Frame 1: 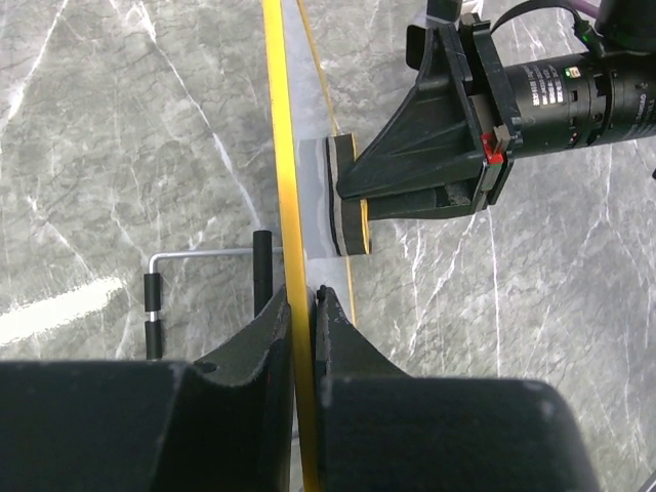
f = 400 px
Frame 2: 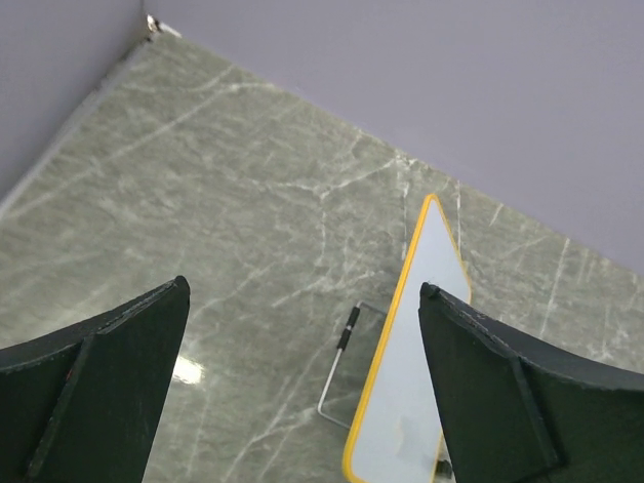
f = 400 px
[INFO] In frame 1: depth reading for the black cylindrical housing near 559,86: 0.227 m
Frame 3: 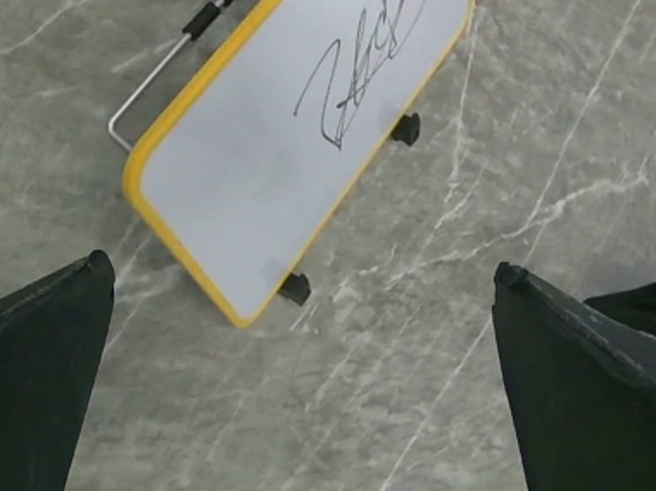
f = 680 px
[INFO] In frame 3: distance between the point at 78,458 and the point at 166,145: 0.243 m
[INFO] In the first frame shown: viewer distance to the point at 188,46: 0.310 m
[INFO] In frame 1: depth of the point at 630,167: 0.560 m
